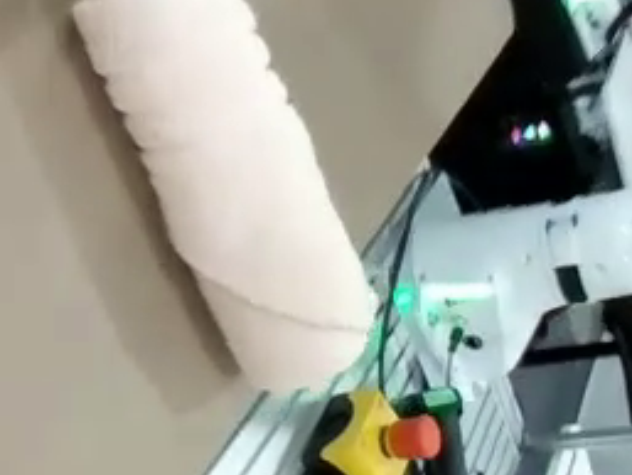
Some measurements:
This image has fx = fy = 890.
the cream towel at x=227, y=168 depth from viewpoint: 16 inches
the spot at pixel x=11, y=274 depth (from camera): 14 inches
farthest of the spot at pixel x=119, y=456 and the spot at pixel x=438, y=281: The spot at pixel x=438, y=281
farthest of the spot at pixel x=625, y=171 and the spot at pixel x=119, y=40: The spot at pixel x=625, y=171
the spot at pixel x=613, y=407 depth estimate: 106 inches
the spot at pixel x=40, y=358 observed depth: 14 inches
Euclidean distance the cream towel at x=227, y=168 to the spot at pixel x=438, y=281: 23 inches
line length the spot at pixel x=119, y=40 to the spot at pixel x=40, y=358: 6 inches
